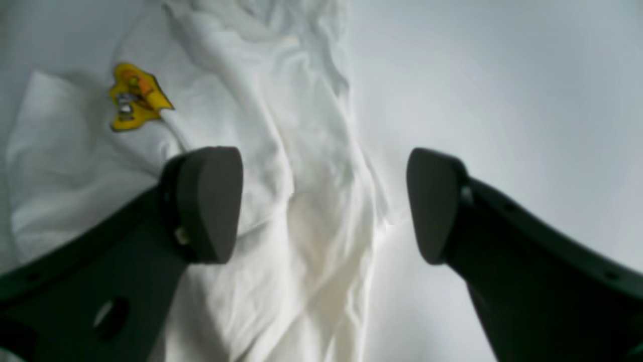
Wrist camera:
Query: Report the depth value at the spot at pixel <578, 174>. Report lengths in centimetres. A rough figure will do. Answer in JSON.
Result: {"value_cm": 25}
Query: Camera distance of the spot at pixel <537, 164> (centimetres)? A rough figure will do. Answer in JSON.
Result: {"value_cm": 25}
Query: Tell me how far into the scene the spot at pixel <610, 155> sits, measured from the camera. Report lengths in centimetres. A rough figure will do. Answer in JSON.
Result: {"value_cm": 25}
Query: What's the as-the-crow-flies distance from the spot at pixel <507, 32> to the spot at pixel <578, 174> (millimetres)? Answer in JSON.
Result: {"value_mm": 155}
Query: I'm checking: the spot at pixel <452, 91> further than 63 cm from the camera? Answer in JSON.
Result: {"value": false}
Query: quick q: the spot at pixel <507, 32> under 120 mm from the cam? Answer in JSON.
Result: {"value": false}
